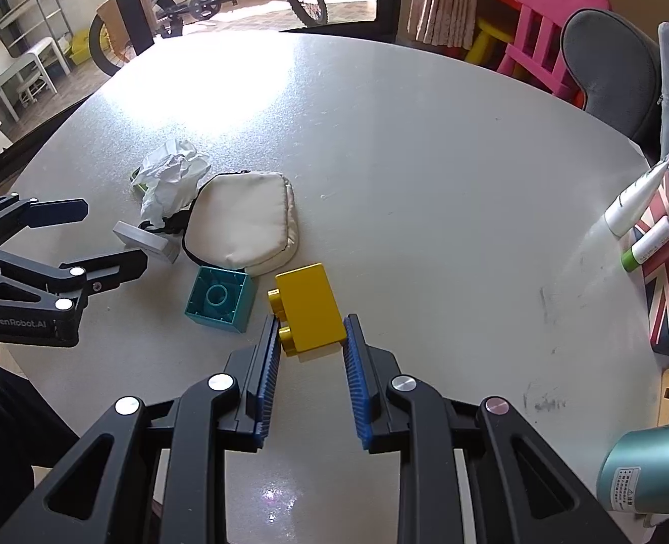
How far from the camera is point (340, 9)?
1.44 meters

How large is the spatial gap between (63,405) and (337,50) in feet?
1.56

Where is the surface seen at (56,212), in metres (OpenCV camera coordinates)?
(-0.206, -0.040, 0.159)

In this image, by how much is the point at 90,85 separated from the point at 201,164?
2.01 metres

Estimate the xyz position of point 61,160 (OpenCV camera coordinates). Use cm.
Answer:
(-34.4, -13.5, 25.9)

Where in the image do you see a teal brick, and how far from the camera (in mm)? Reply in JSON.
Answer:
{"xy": [220, 297], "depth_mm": 172}

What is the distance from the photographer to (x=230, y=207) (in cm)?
19.9

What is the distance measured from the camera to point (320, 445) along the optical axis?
0.497 feet

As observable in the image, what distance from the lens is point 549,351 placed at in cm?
17.0

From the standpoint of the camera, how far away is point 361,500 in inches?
5.39

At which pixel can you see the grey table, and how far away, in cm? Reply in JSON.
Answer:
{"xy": [410, 147], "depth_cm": 24.5}

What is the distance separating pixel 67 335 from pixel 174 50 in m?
0.50

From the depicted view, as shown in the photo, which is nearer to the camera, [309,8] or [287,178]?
[287,178]

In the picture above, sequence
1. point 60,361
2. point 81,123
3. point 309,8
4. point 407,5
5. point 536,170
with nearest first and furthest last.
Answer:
point 60,361 → point 536,170 → point 81,123 → point 407,5 → point 309,8

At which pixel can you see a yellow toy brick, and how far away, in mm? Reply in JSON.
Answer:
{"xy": [310, 304], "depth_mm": 114}

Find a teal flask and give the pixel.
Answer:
(658, 466)

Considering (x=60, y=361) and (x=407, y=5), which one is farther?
(x=407, y=5)

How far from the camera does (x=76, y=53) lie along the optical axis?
1.38 meters

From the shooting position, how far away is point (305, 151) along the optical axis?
24.3 cm

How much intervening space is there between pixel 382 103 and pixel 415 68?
0.328 feet

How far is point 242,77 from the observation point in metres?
0.30
